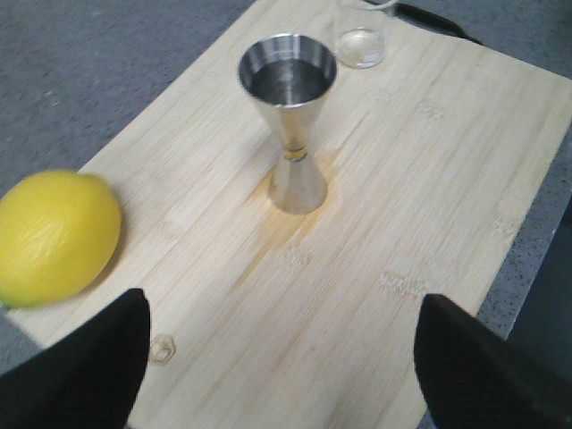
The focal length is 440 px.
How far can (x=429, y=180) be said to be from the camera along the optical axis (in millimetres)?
307

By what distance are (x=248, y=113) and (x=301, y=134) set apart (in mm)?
127

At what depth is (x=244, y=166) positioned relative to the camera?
0.32m

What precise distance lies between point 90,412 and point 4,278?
0.19 metres

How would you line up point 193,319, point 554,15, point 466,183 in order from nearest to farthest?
point 193,319, point 466,183, point 554,15

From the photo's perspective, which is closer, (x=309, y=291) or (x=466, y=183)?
(x=309, y=291)

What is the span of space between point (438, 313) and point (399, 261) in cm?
18.2

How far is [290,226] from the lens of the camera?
292 mm

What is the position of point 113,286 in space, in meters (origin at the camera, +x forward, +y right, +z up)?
(0.273, -0.106, -0.055)

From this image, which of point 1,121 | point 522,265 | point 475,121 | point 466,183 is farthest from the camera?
point 1,121

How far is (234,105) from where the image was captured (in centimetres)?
35.1

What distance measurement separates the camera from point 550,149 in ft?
1.03

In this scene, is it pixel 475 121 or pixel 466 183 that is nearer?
pixel 466 183

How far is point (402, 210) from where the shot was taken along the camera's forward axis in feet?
0.97

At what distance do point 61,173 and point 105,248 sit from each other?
0.160 feet

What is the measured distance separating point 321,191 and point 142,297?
0.658 feet

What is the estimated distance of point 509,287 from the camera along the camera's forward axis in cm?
27.6

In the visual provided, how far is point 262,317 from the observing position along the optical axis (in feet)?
0.86

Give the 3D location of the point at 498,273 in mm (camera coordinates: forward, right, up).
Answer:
(280, 133, -48)

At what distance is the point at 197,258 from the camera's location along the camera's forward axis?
0.28 metres

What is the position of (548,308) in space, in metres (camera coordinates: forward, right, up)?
(0.273, 0.161, -0.069)

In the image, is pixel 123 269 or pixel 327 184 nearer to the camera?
pixel 123 269

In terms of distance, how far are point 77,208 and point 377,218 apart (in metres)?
0.18
